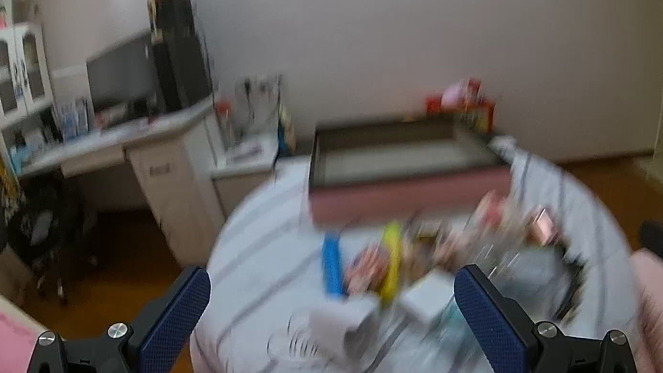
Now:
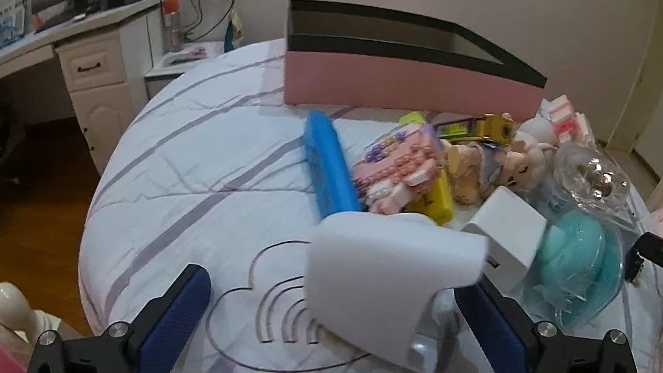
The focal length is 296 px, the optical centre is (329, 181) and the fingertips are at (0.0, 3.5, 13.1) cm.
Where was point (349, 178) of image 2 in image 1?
[341, 276]
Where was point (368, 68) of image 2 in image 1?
[362, 195]
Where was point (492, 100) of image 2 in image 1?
[465, 192]
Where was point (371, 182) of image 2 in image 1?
[351, 278]
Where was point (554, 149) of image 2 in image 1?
[477, 240]
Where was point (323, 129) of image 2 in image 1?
[327, 249]
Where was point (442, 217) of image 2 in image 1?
[388, 293]
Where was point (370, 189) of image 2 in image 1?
[350, 281]
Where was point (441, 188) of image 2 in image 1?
[389, 278]
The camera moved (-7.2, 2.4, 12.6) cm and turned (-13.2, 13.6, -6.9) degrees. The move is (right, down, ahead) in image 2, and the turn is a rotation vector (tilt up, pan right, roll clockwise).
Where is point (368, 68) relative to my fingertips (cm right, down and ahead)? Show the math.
In image 1: (362, 195)
Lens distortion: small
Without the rotation = (362, 195) rotated by (13.2, -13.6, 6.9) degrees = (293, 126)
Disparity in x = 293 − 368 = -75 px
Pixels from centre = 293 − 329 = -36 px
Depth = (focal length × move right − pixels from centre × move ahead) / disparity = (296 × (-7.2) − (-36) × 12.6) / (-75) = (-2131.2 − (-453.6)) / (-75) = -1677.6 / (-75) = 22.4 cm
Right of the camera ≈ 3.1 cm
Down from the camera ≈ -9.1 cm
Offset = (right, down, depth) − fingertips = (3.1, -9.1, 22.4) − (0.0, 3.5, 13.1) = (3.1, -12.6, 9.3) cm
If I closed now, would that point be between the fingertips? no
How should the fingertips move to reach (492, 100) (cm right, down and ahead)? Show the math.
In image 1: (465, 192)
Lens distortion: too large to triangulate
Estimated depth ≈ 25.3 cm
Right of the camera ≈ 16.2 cm
Down from the camera ≈ -8.0 cm
Offset = (right, down, depth) − fingertips = (16.2, -8.0, 25.3) − (0.0, 3.5, 13.1) = (16.2, -11.5, 12.2) cm
If I closed now, would that point be between the fingertips? no
